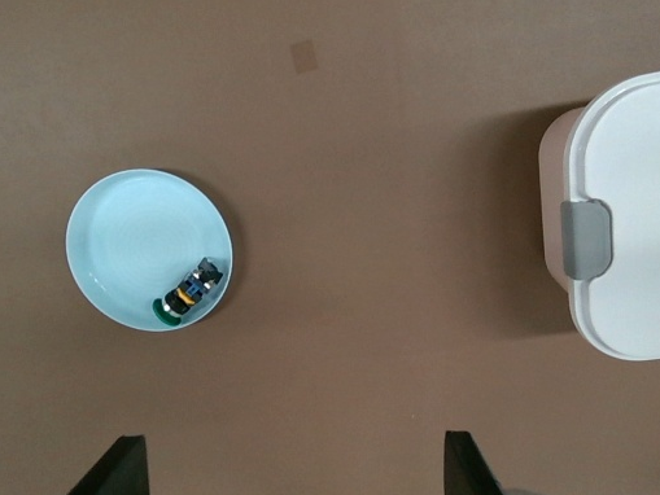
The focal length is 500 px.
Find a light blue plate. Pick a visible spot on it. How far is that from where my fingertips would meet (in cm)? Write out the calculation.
Where the fingertips would meet: at (299, 441), depth ≈ 16.4 cm
Light blue plate: at (143, 227), depth ≈ 56.2 cm
Forward = object depth - fingertip depth = 56.2 - 16.4 = 39.8 cm
Right of the fingertips ≈ -20.0 cm
Down from the fingertips ≈ -9.0 cm
Distance = √(forward² + right² + down²) = √(39.8² + (-20.0)² + (-9.0)²) = 45.4 cm
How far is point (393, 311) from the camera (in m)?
0.583
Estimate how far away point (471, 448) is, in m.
0.134
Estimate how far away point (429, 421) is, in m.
0.619
